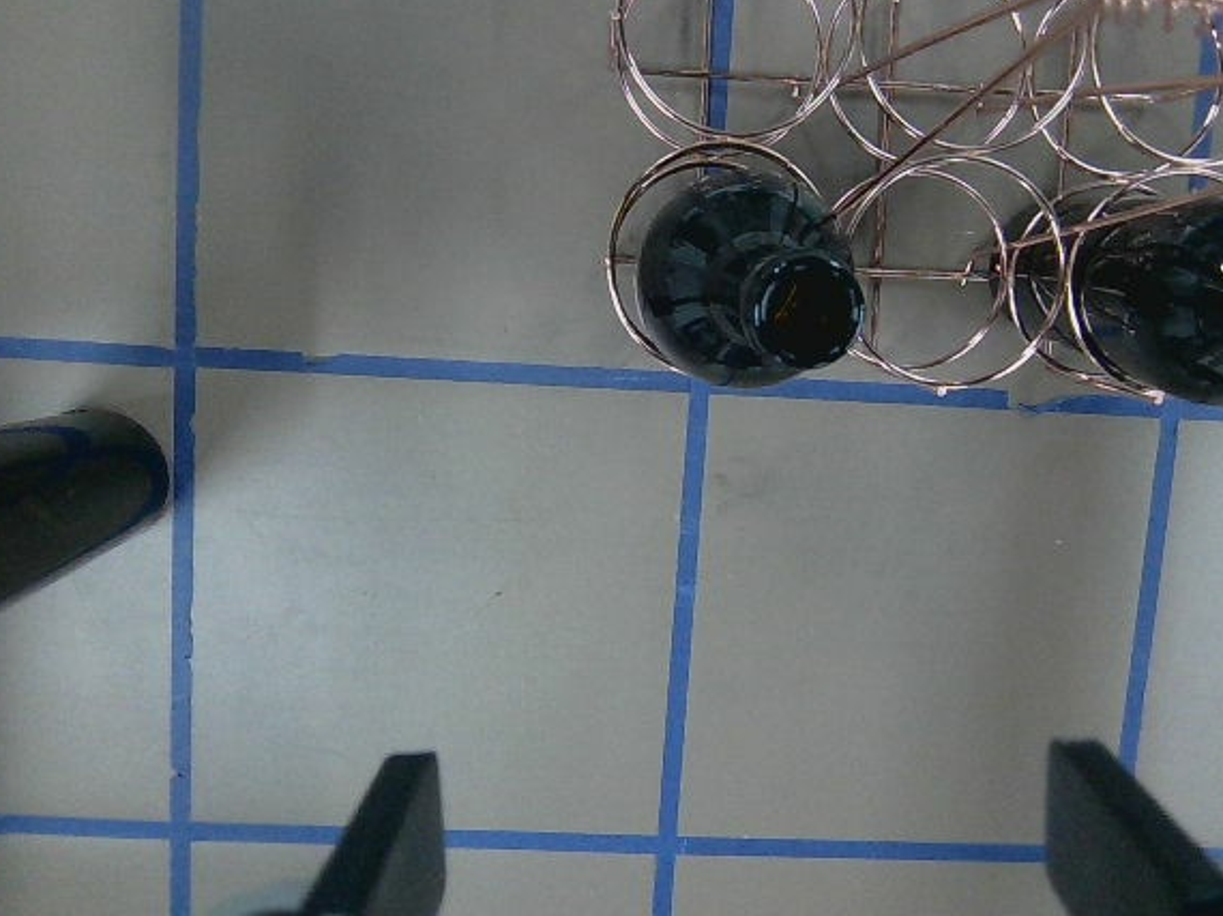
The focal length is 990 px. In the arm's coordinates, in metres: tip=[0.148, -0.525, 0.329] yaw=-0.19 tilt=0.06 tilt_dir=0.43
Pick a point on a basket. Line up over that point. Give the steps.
Basket: at (938, 101)
Going straight down, the gripper lands at: (660, 480)
Gap right in the image ≈ 0.136 m
Gap up in the image ≈ 0.179 m
Image right, in the arm's axes = (cos(yaw), sin(yaw)) = (cos(-0.19), sin(-0.19)) = (0.982, -0.189)
Image up, in the arm's axes = (-sin(yaw), cos(yaw)) = (0.189, 0.982)
Move = gap right · image right + gap up · image up = 0.136 · (0.982, -0.189) + 0.179 · (0.189, 0.982) = (0.167, 0.150) m
Goal = tip + move = (0.148, -0.525) + (0.167, 0.150) = (0.315, -0.375) m
Length of the move = √(0.167² + 0.150²) = 0.224 m
Lined up before the move (within 0.02 m)? 0.224 ≥ 0.02, so no
